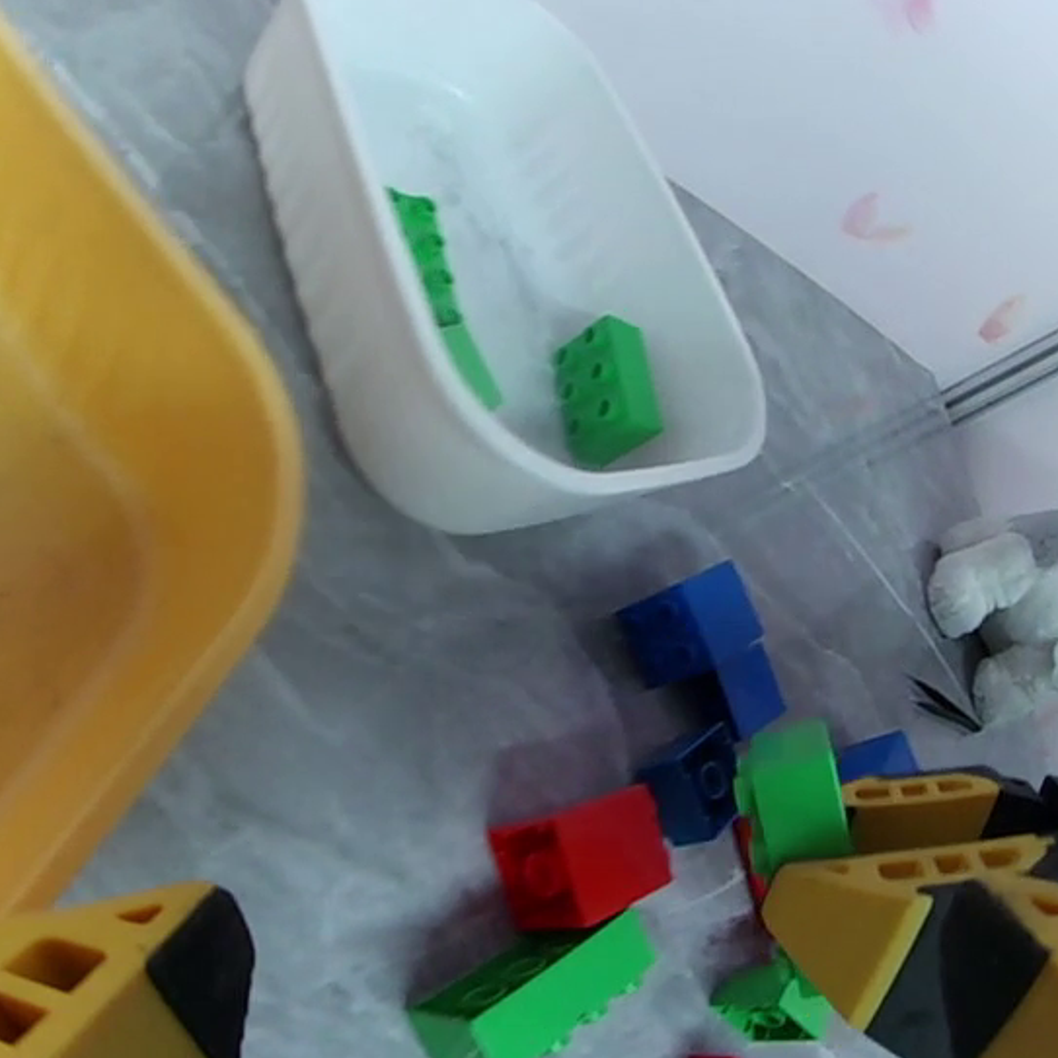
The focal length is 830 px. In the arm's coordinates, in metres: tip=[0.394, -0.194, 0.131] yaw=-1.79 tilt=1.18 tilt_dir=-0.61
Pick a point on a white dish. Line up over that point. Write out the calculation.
White dish: pixel (404, 73)
Where the gripper would land: (258, 929)
Offset right in the image ≈ -0.024 m, after correcting for the viewing angle (in raw pixels, the point is right of the landing spot)
Offset up in the image ≈ 0.339 m
Image right, in the arm's axes = (cos(yaw), sin(yaw)) = (cos(-1.79), sin(-1.79)) = (-0.217, -0.976)
Image up, in the arm's axes = (-sin(yaw), cos(yaw)) = (0.976, -0.217)
Move = offset right * image right + offset up * image up = -0.024 * (-0.217, -0.976) + 0.339 * (0.976, -0.217) = (0.336, -0.050) m
Goal = tip + move = (0.394, -0.194) + (0.336, -0.050) = (0.730, -0.244) m
Distance to move = sqrt(0.336^2 + (-0.050)^2) = 0.340 m
Lined up before moving (within 0.02 m)? 0.340 >= 0.02, so no
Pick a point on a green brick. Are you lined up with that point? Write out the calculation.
Green brick: pixel (517, 1010)
Where the gripper would land: (258, 929)
Offset right in the image ≈ 0.056 m
Offset up in the image ≈ -0.014 m
Image right, in the arm's axes = (cos(yaw), sin(yaw)) = (cos(-1.79), sin(-1.79)) = (-0.217, -0.976)
Image up, in the arm's axes = (-sin(yaw), cos(yaw)) = (0.976, -0.217)
Move = offset right * image right + offset up * image up = 0.056 * (-0.217, -0.976) + (-0.014) * (0.976, -0.217) = (-0.026, -0.052) m
Goal = tip + move = (0.394, -0.194) + (-0.026, -0.052) = (0.368, -0.246) m
Distance to move = sqrt((-0.026)^2 + (-0.052)^2) = 0.058 m
Lined up (within 0.02 m)? 0.058 >= 0.02, so no
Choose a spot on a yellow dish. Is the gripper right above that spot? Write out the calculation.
Yellow dish: pixel (75, 443)
Where the gripper would land: (258, 929)
Offset right in the image ≈ -0.074 m
Offset up in the image ≈ 0.103 m
Image right, in the arm's axes = (cos(yaw), sin(yaw)) = (cos(-1.79), sin(-1.79)) = (-0.217, -0.976)
Image up, in the arm's axes = (-sin(yaw), cos(yaw)) = (0.976, -0.217)
Move = offset right * image right + offset up * image up = -0.074 * (-0.217, -0.976) + 0.103 * (0.976, -0.217) = (0.117, 0.050) m
Goal = tip + move = (0.394, -0.194) + (0.117, 0.050) = (0.511, -0.144) m
Distance to move = sqrt(0.117^2 + 0.050^2) = 0.127 m
Lined up (within 0.02 m)? 0.127 >= 0.02, so no
